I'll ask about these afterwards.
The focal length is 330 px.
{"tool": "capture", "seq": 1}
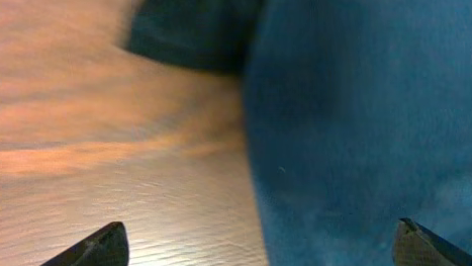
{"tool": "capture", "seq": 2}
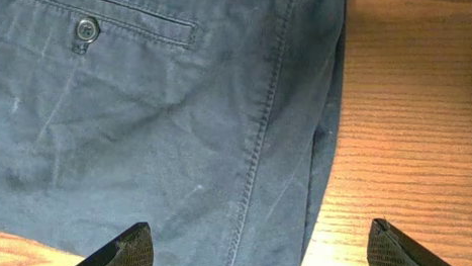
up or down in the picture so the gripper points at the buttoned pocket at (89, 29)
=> up
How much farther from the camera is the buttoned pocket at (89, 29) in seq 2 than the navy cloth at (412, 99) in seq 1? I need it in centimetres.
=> 4.6 cm
